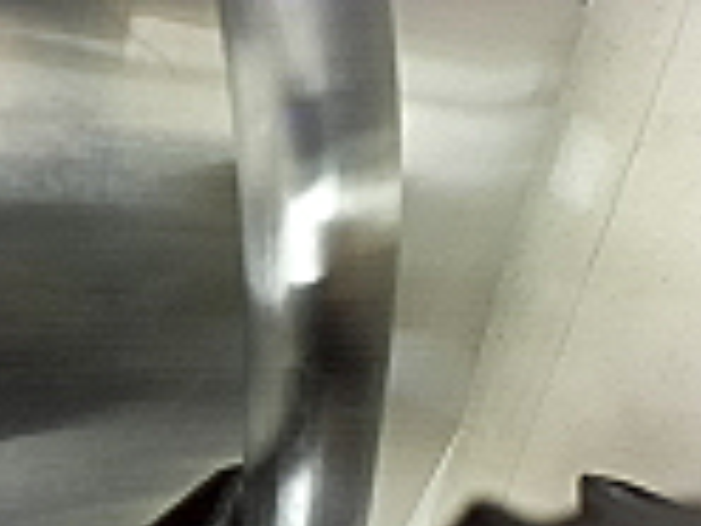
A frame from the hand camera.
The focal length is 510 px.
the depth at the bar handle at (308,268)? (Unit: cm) 9.9 cm.
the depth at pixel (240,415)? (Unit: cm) 17.9 cm.
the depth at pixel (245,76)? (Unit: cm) 9.1 cm.
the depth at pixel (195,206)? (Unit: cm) 13.6 cm.
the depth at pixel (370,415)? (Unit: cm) 12.1 cm.
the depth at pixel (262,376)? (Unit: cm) 10.6 cm.
